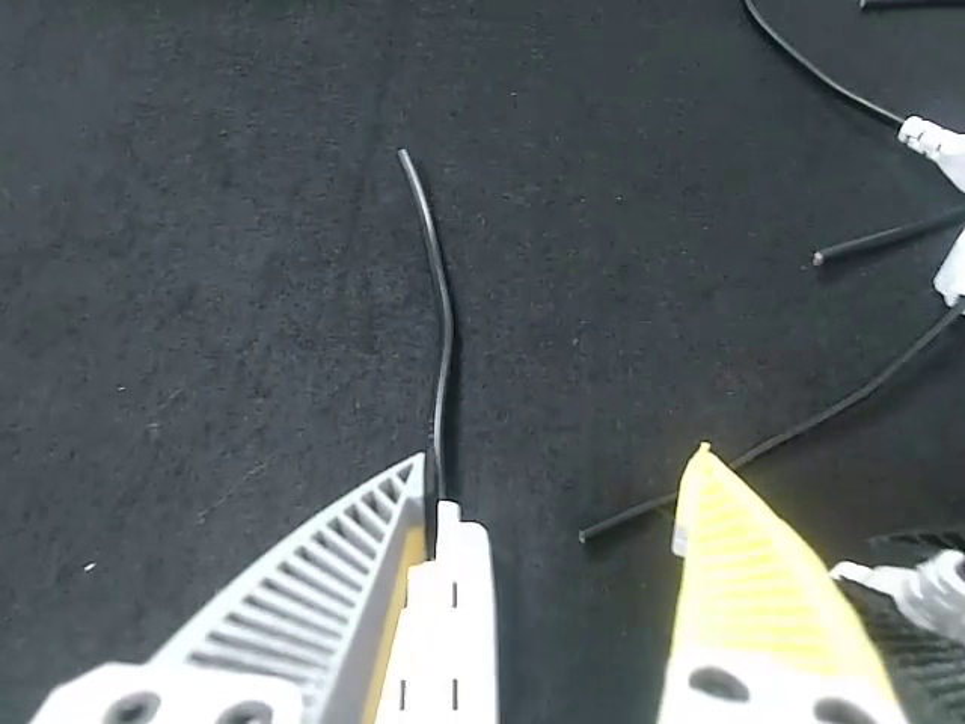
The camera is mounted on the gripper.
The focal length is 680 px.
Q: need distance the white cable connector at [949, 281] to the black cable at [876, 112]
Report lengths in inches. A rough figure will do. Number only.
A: 3
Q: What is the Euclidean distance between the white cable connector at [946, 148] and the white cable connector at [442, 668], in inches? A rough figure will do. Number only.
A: 9
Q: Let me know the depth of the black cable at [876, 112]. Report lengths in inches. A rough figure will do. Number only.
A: 10
